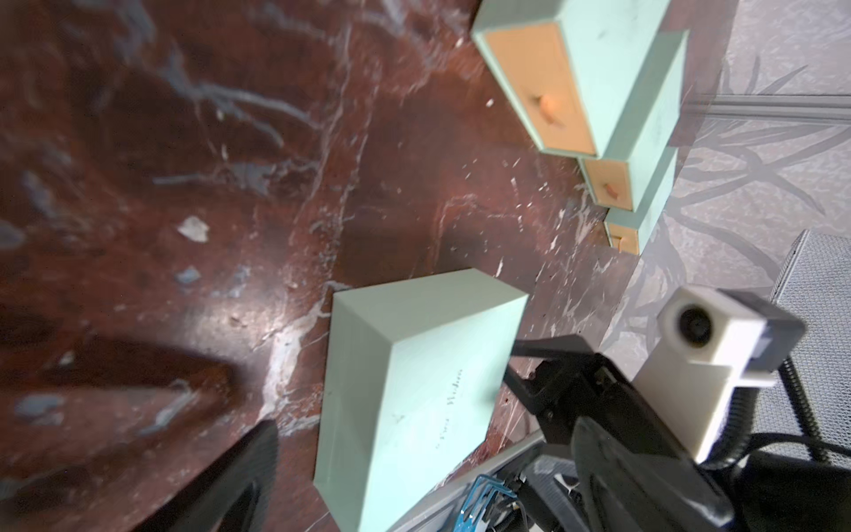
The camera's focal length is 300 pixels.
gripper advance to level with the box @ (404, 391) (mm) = 11
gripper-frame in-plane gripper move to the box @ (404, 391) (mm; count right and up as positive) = -7, +6
